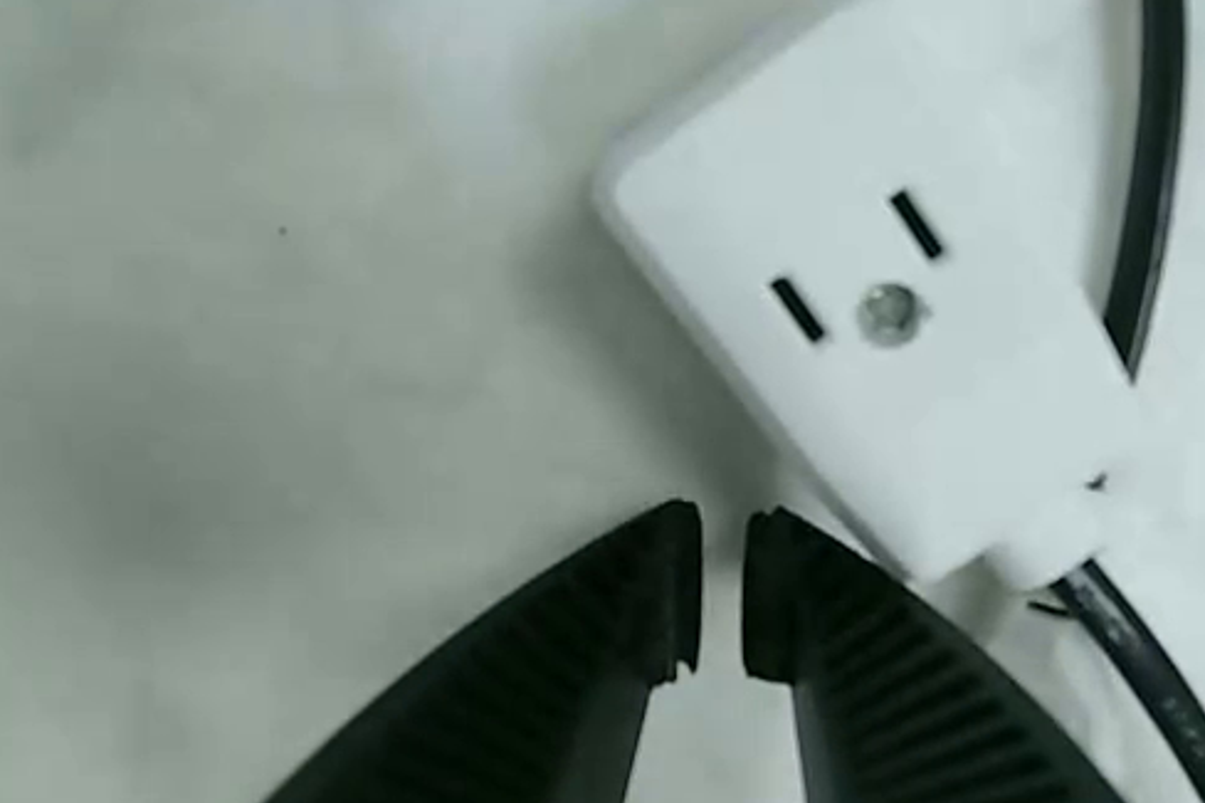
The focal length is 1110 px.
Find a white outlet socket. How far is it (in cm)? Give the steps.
Position in the image: (880, 329)
Opposite edges: (720, 71), (1089, 550)
Size in the image = sqrt((1089 - 720)^2 + (550 - 71)^2) = 605 px
Actual size: about 6.5 cm
Depth = focal length * actual size / size in the image = 1110 * 6.5 / 605 = 11.9 cm
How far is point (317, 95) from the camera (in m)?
0.122
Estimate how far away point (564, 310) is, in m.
0.125
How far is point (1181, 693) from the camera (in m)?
0.136
